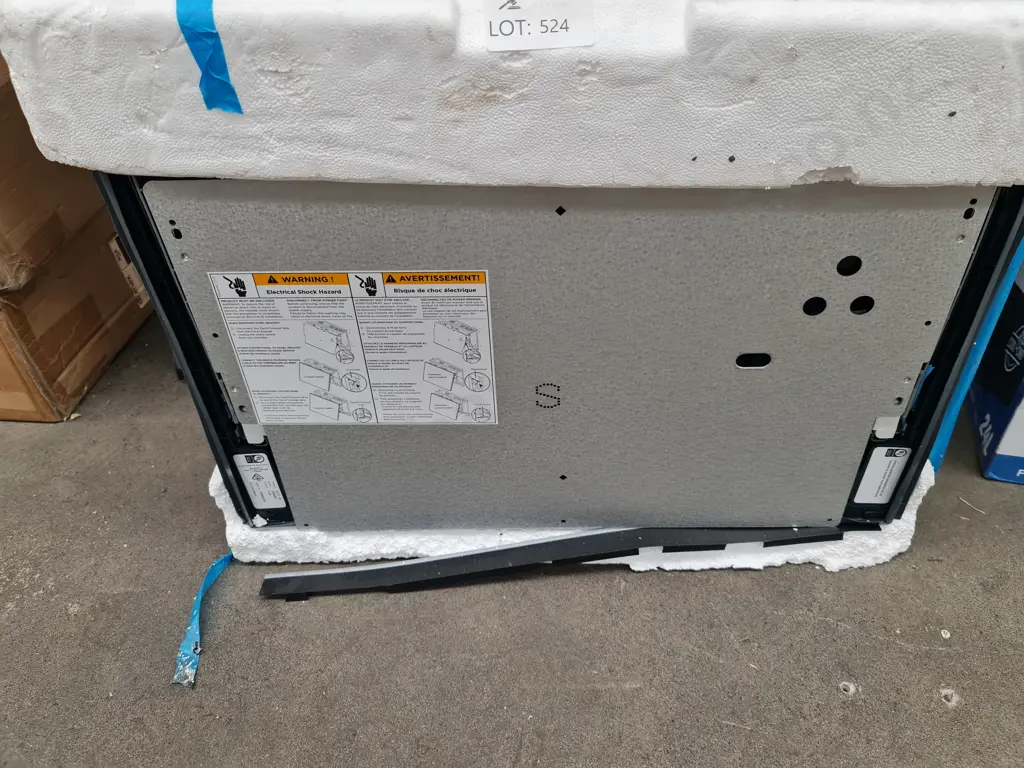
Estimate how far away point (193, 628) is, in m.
0.65
